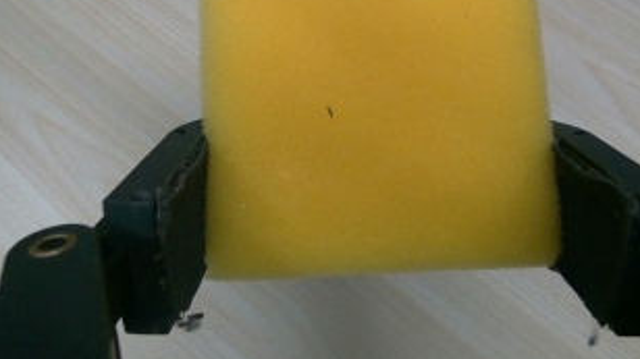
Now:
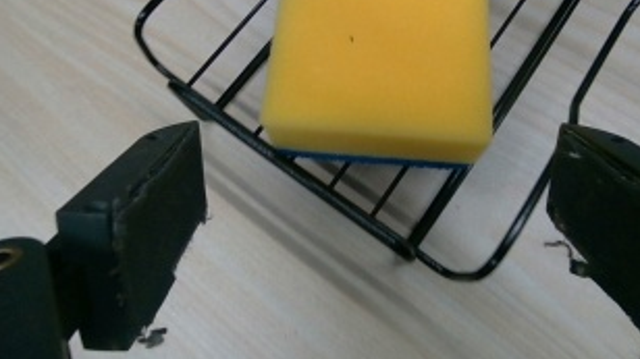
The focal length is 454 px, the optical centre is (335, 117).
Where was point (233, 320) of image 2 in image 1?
out of view
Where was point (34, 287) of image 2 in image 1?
on the gripper
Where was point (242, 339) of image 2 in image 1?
out of view
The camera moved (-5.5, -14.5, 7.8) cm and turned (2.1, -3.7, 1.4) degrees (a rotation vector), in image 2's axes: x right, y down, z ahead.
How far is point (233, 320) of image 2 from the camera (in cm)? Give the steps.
Match in image 1: out of view, so can't triangulate
Depth ≈ 17.7 cm
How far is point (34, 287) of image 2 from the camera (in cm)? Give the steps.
Match in image 1: it moves with the camera, so can't triangulate
Depth ≈ 5.5 cm
